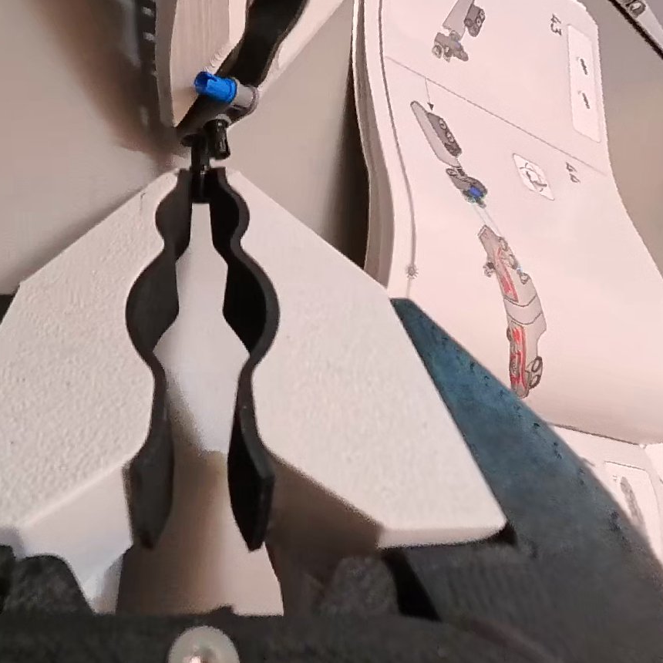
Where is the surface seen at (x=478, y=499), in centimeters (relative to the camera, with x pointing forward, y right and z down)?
(7.5, 1.4, 1.7)

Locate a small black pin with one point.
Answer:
(199,180)

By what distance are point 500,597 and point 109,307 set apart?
2.30 inches

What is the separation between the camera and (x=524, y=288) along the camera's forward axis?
0.632 feet

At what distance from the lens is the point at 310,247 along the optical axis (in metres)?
0.106

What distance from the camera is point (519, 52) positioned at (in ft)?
0.830

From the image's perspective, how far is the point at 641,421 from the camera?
226 mm

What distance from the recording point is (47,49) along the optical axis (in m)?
0.137

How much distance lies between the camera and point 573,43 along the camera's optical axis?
27.7 cm

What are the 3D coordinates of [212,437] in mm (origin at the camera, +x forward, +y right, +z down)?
(150, -30, 24)

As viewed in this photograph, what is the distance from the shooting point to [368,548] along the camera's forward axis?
0.070 metres

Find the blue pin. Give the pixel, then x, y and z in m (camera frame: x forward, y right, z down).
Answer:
(213, 88), at (0.129, -0.027, -0.054)

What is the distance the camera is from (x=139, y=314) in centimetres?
9.3
